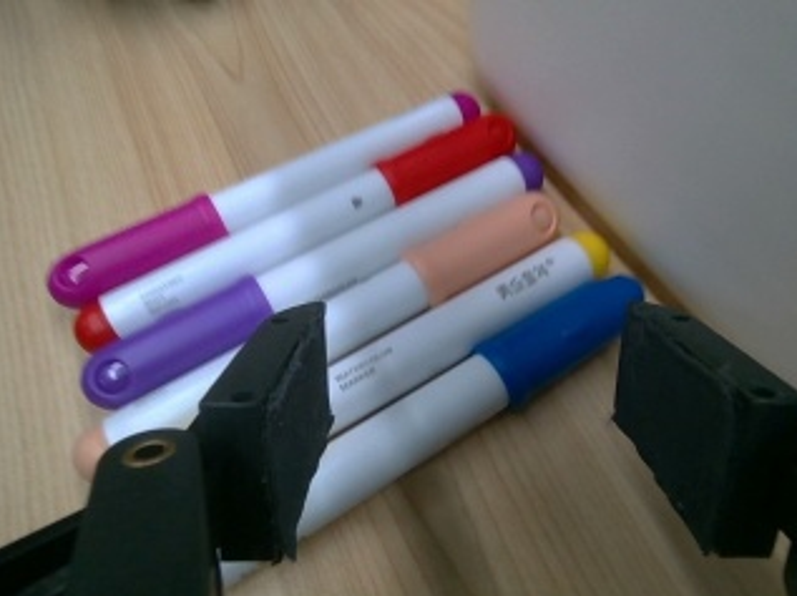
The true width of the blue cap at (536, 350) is 15 millimetres.
